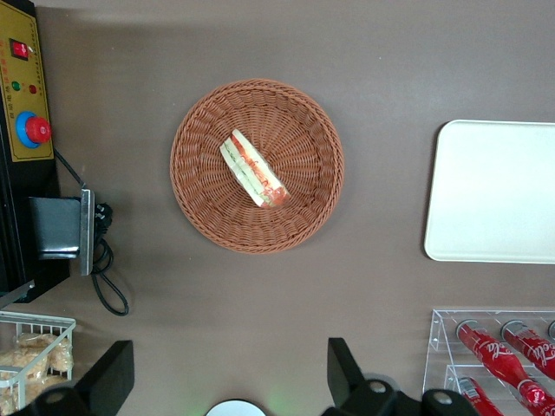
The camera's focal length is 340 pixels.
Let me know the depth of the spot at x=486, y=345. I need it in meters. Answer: 0.60m.
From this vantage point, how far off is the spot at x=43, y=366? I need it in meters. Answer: 0.64m.
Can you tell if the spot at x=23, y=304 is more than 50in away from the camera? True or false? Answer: False.
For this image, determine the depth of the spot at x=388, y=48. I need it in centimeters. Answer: 58cm.
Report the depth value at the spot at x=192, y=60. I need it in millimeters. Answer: 581mm.
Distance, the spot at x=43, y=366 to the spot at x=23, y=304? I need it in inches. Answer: 5in.
